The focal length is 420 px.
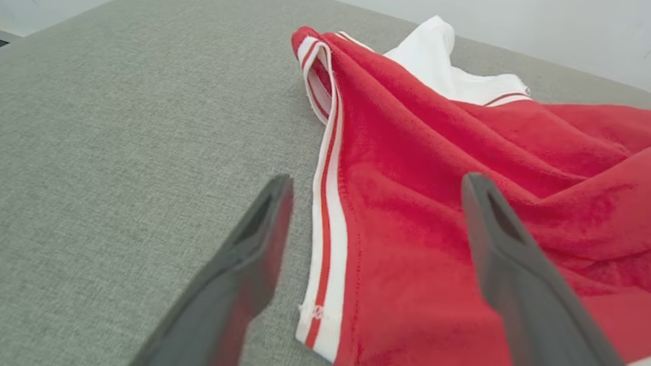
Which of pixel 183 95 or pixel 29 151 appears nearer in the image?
pixel 29 151

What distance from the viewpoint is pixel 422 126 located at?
214mm

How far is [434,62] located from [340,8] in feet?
0.588

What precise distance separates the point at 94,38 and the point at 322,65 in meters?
0.208

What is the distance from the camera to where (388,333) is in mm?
161

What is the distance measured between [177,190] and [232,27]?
0.640 feet

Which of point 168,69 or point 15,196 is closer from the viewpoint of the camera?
point 15,196

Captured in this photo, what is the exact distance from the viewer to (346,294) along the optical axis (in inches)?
6.96

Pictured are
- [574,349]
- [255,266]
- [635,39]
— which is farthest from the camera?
[635,39]

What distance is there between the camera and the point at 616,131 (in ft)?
0.839

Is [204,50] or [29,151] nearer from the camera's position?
[29,151]

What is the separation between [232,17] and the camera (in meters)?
0.379

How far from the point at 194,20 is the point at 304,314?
0.296 m

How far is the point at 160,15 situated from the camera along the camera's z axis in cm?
37.2

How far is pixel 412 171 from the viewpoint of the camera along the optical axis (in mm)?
221

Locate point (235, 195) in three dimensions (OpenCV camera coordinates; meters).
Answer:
(-0.045, 0.006, 0.220)

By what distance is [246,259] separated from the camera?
8.5cm

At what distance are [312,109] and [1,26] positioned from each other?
2.918 feet

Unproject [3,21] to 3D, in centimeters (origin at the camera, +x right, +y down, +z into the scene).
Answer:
(-62.0, -31.4, 84.2)

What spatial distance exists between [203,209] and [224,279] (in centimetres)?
13.9

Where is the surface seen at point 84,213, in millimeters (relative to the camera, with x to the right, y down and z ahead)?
(-113, 14, 208)

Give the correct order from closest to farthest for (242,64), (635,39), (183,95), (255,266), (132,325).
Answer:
(255,266)
(132,325)
(183,95)
(242,64)
(635,39)

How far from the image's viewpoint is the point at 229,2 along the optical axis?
1.356 ft
